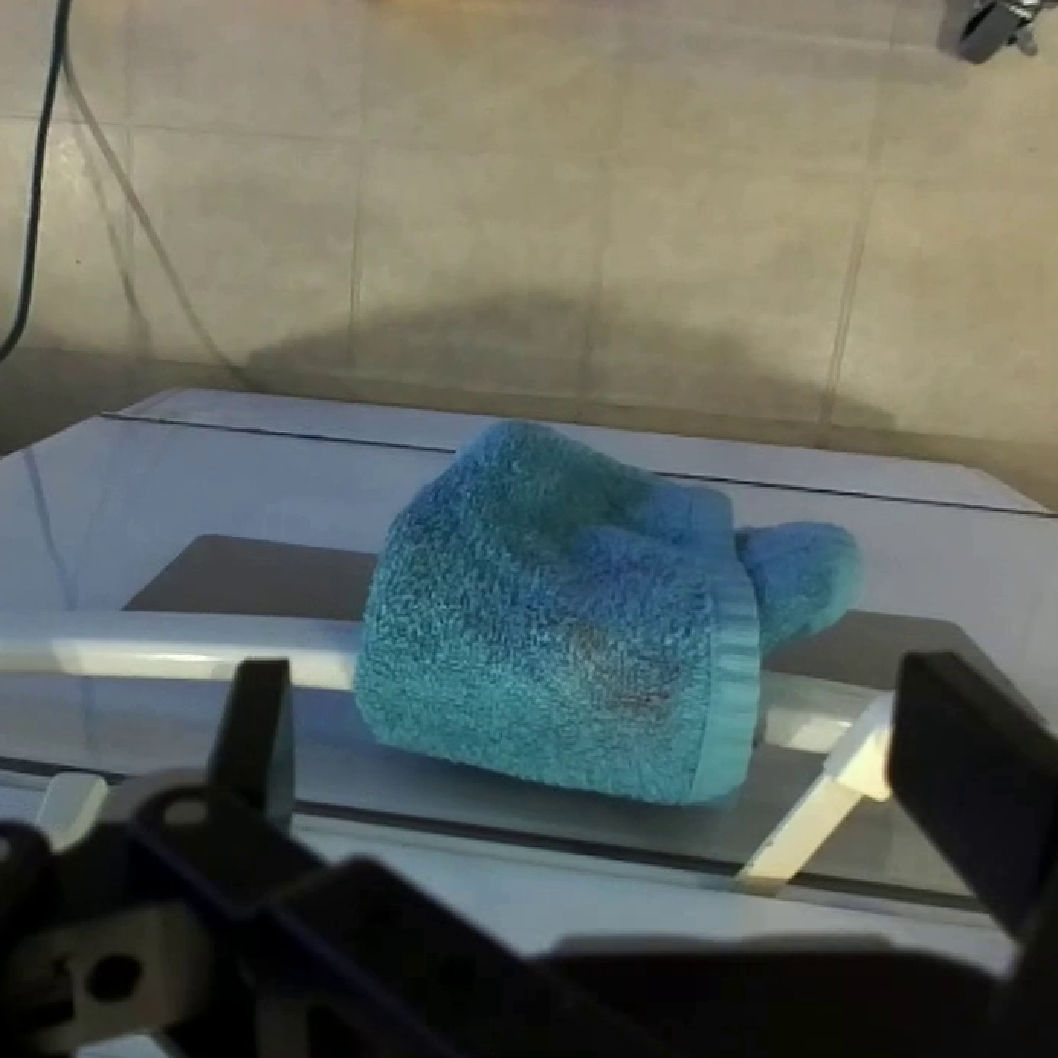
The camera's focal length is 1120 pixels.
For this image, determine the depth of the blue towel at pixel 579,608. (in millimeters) 330 millimeters
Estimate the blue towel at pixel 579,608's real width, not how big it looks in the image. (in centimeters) 11.8 centimeters
